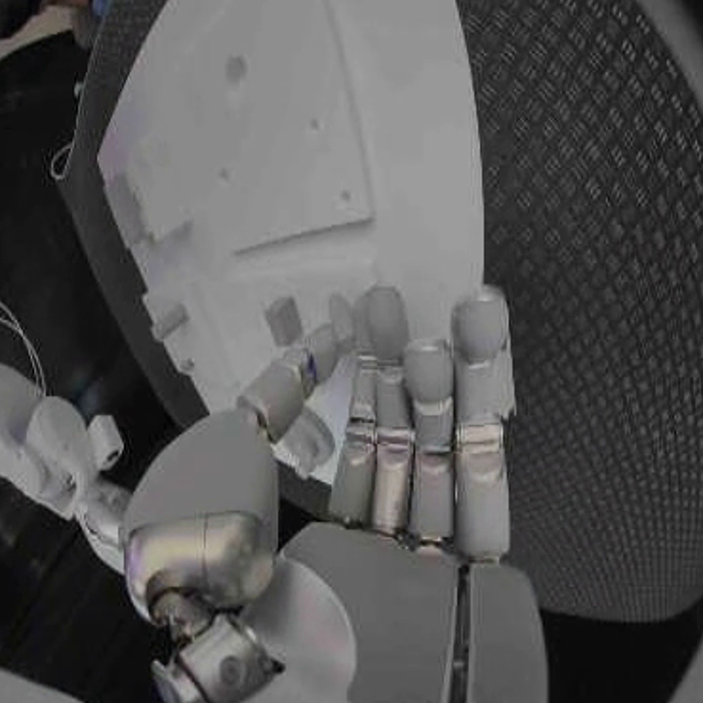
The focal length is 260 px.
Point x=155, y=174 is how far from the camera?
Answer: 5.6 in
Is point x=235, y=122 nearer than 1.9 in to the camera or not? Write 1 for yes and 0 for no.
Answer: 0
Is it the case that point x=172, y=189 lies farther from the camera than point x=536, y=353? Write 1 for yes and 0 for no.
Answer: 1
